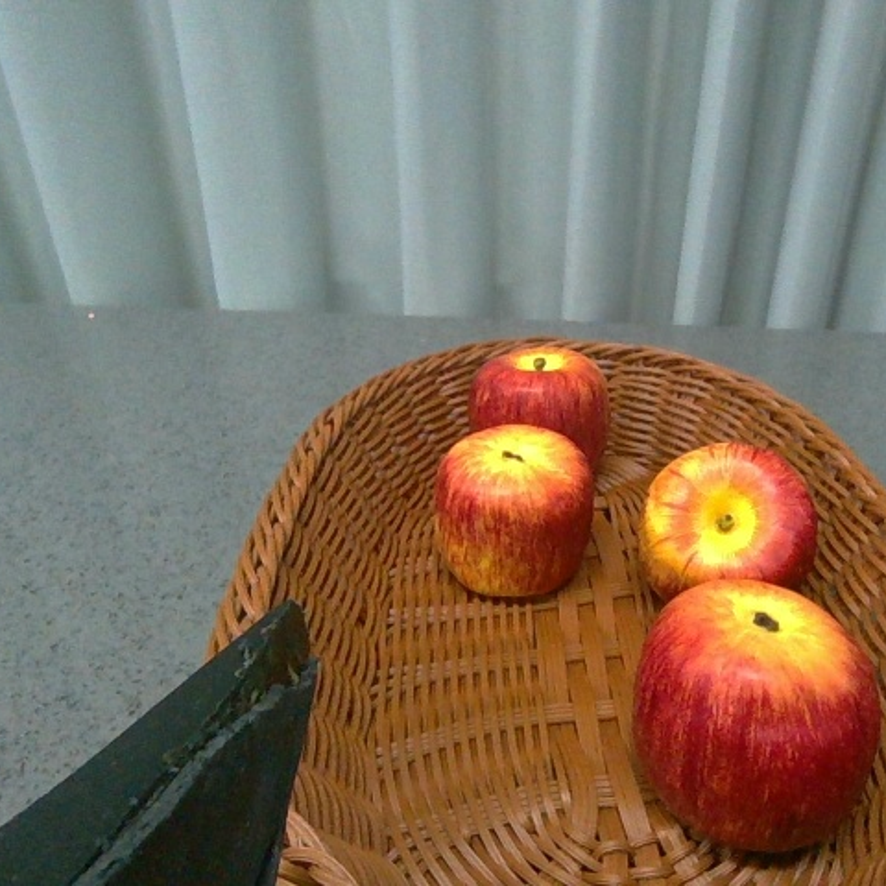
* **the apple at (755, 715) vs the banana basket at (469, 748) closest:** The apple.
